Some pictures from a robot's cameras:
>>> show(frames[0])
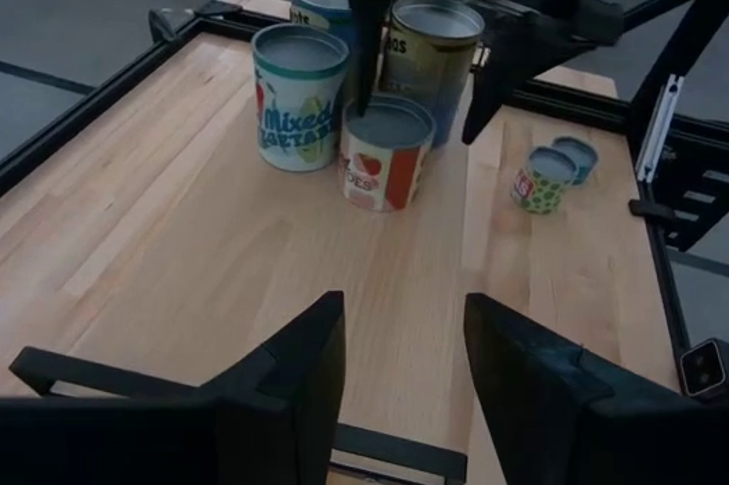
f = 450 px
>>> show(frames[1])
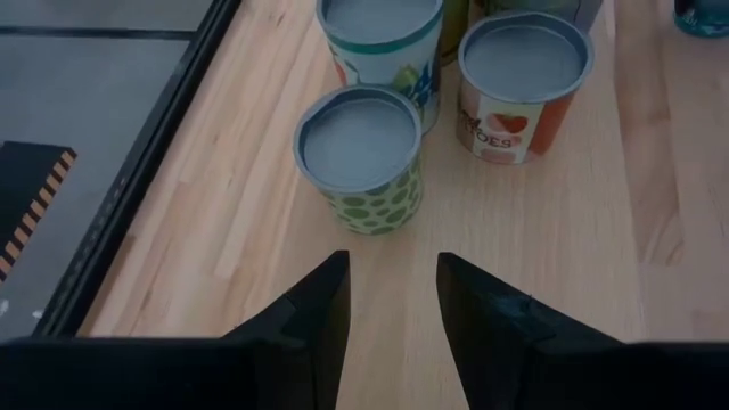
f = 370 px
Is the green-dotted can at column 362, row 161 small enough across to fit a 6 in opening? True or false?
True
